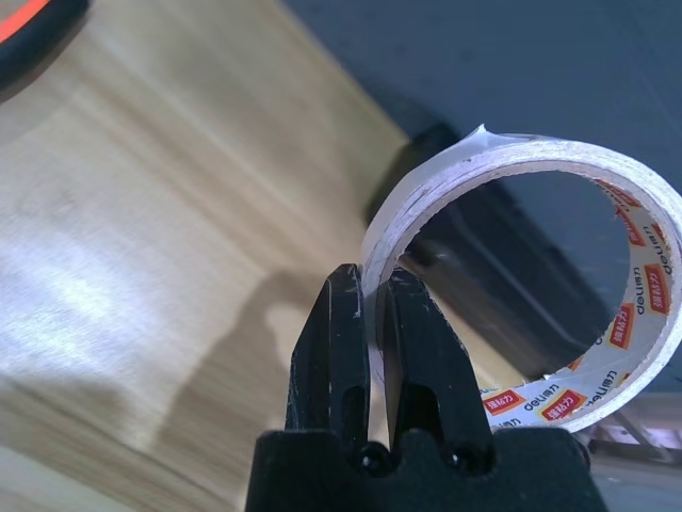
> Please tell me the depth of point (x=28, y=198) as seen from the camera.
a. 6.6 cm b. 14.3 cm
b
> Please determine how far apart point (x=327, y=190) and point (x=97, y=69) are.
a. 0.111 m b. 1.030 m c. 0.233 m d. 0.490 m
a
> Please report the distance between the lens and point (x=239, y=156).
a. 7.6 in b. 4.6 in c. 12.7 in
a
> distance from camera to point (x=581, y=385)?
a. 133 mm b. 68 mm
a
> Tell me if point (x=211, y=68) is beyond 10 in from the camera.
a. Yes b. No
b
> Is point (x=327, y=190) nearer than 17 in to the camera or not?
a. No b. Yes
b
